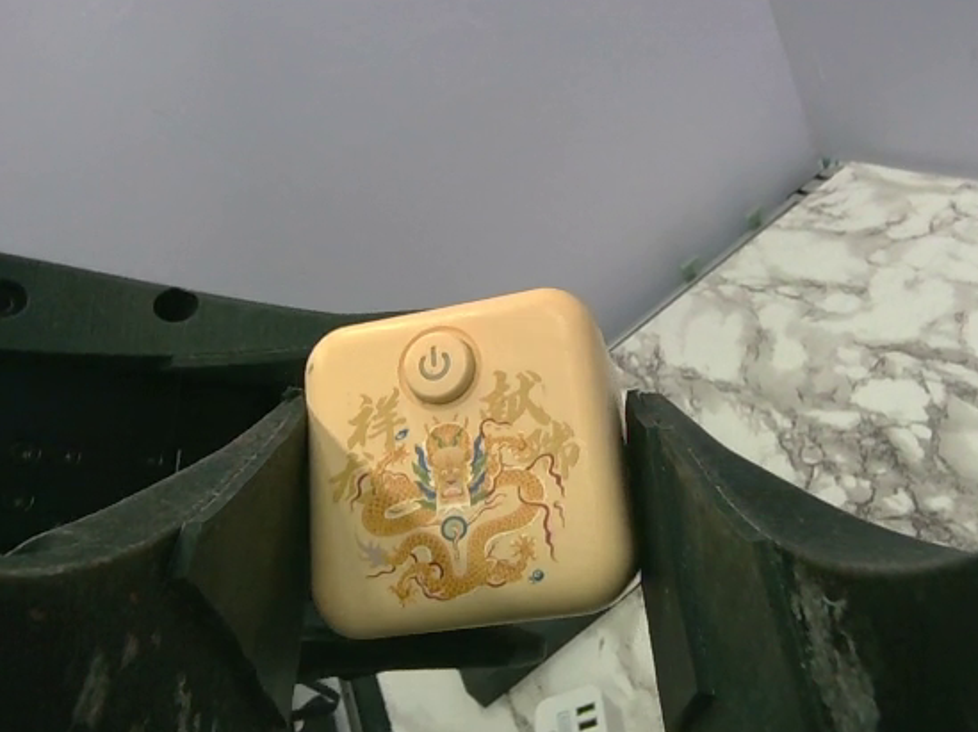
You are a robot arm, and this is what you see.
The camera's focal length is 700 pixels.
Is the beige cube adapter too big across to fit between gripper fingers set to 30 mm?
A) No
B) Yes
B
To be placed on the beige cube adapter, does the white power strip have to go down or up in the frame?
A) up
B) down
A
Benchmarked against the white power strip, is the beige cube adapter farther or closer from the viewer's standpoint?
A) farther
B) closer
B
